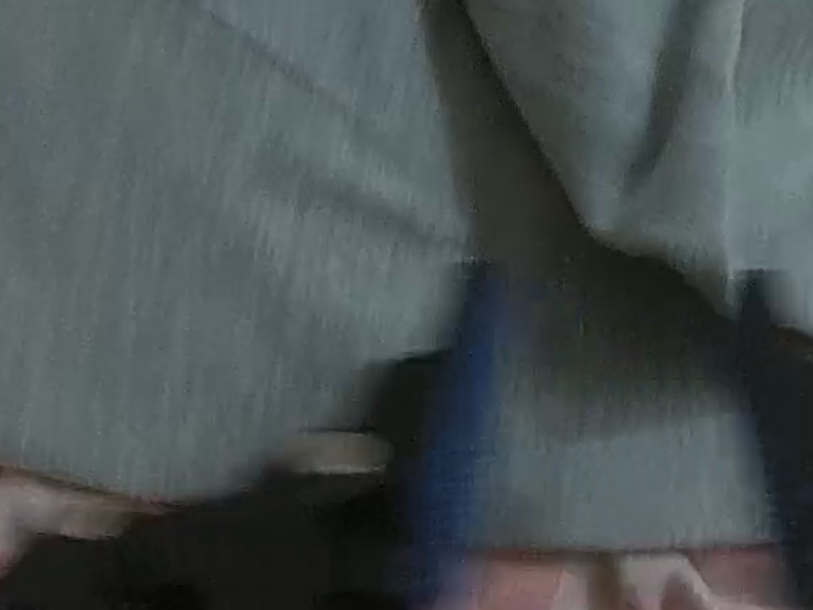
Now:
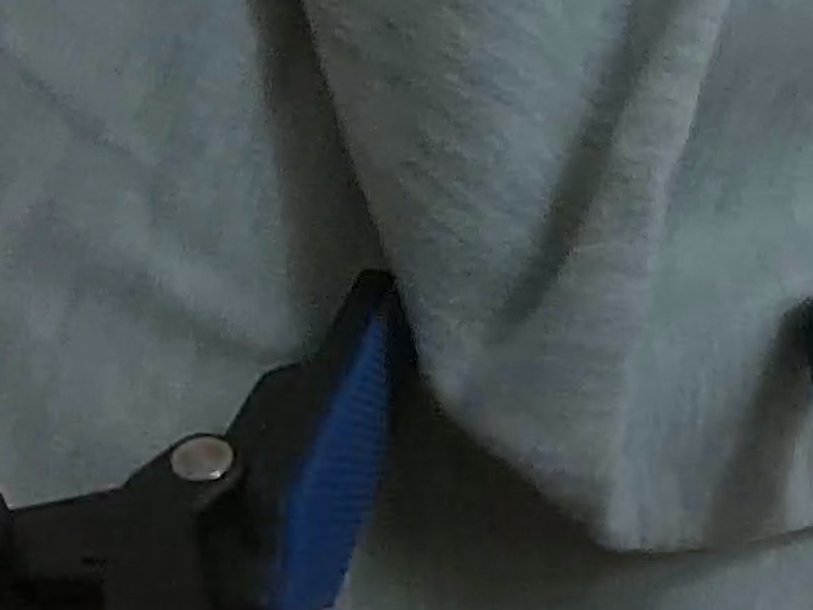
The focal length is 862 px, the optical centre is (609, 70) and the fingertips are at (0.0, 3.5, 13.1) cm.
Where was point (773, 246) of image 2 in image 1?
[789, 136]
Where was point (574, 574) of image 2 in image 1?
[691, 357]
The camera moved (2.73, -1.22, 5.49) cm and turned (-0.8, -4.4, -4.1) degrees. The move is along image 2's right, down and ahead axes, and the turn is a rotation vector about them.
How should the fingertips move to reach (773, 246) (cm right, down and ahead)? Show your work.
In image 1: (789, 136)
Lens distortion: small
Without the rotation = (789, 136) rotated by (0.8, 4.4, 4.1) degrees = (854, 140)
Disparity in y = 140 - 246 = -106 px
Pixels from centre = 140 - 70 = 70 px
Depth = (focal length · move down - pixels from centre · move ahead) / disparity = (862 · (-1.22) - 70 · 5.49) / (-106) = (-1051.64 - 384.3) / (-106) = -1435.94 / (-106) = 13.5 cm
Right of the camera = (x - centre x) · depth / focal length = (773 - 609) · 13.5 / 862 = 2.6 cm
Down from the camera = (y - centre y) · depth / focal length = (246 - 70) · 13.5 / 862 = 2.8 cm
From the fingertips = (right, down, depth) - fingertips = (2.6, 2.8, 13.5) - (0.0, 3.5, 13.1) = (2.6, -0.7, 0.4) cm
Would closing now pinch that exact spot? maybe
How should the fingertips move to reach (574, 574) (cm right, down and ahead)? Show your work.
In image 1: (691, 357)
Lens distortion: too large to triangulate
Depth ≈ 11.7 cm
Right of the camera ≈ -0.5 cm
Down from the camera ≈ 7.8 cm
From the fingertips = (right, down, depth) - fingertips = (-0.5, 7.8, 11.7) - (0.0, 3.5, 13.1) = (-0.5, 4.3, -1.4) cm
Would closing now pinch that exact spot? no
